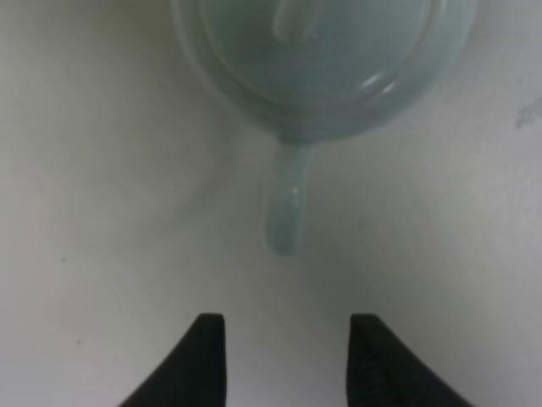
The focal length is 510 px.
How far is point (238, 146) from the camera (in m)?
0.193
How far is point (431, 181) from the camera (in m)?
0.185
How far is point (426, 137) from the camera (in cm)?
18.1
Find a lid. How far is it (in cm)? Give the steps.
Pixel: (307, 54)
Endpoints: (215, 54), (412, 54)
Size in pixels = 412 − 215 = 197 px
Actual size ≈ 6.7 cm
Distance from the camera = focal length × actual size ÷ size in pixels = 510 × 6.7 ÷ 197 = 17.3 cm
